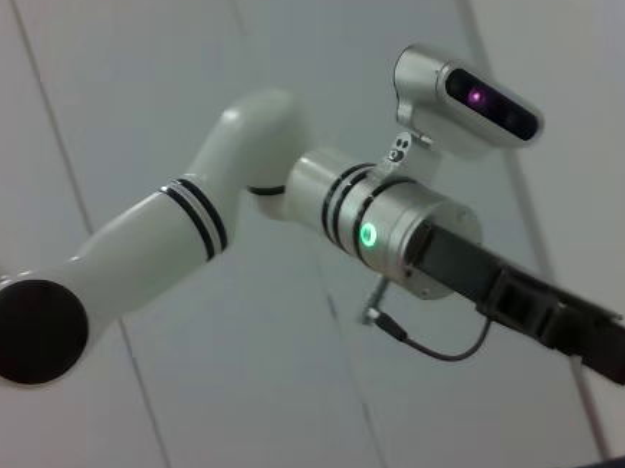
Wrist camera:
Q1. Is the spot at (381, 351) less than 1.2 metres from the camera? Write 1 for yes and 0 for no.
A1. 0

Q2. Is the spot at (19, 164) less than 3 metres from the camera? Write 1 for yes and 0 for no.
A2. 1

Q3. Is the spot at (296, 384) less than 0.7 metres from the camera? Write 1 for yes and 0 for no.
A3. 0

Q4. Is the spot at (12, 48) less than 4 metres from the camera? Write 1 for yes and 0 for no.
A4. 1

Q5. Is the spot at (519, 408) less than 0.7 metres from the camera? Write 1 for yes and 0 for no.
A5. 0

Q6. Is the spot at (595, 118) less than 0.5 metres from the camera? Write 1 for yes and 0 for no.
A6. 0

